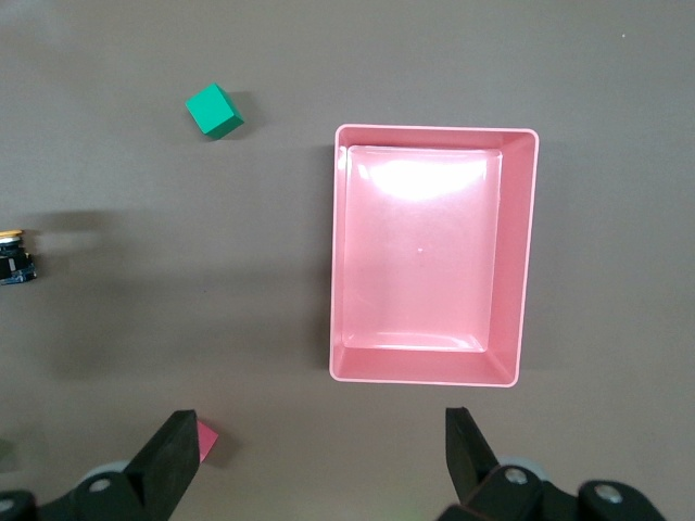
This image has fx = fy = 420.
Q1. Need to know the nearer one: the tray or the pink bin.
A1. tray

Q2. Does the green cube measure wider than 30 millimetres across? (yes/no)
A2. Yes.

